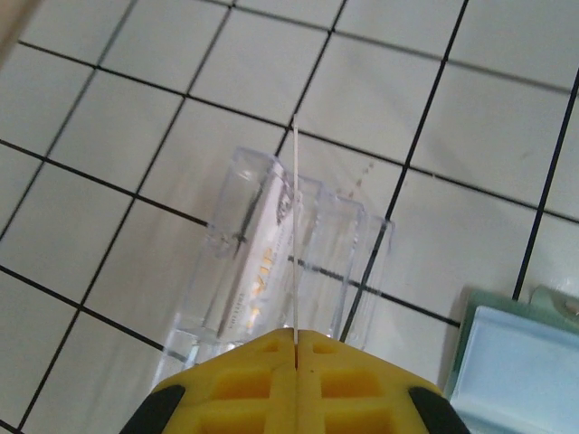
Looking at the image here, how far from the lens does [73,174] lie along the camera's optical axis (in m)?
0.314

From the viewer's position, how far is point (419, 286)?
25.6 cm

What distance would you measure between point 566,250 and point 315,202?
181 mm

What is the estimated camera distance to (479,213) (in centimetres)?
26.2

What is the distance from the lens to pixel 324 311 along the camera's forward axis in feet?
0.852

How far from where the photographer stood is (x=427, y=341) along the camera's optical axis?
0.811ft

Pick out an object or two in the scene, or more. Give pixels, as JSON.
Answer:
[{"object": "credit card", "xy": [295, 226]}, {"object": "clear rack", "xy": [354, 271]}]

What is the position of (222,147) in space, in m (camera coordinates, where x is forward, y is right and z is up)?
(0.301, -0.055, 0.060)

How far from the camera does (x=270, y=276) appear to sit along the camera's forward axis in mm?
205

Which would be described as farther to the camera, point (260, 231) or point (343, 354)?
point (260, 231)

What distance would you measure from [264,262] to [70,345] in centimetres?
19.6

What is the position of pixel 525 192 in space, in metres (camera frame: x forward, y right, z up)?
(0.262, 0.175, 0.020)

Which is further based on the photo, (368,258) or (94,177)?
(94,177)

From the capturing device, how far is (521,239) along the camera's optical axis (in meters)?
0.255

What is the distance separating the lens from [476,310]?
0.771 feet

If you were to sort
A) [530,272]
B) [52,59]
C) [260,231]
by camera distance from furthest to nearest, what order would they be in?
[52,59]
[530,272]
[260,231]

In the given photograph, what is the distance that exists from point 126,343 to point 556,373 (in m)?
0.296

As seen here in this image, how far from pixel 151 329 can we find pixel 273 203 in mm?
159
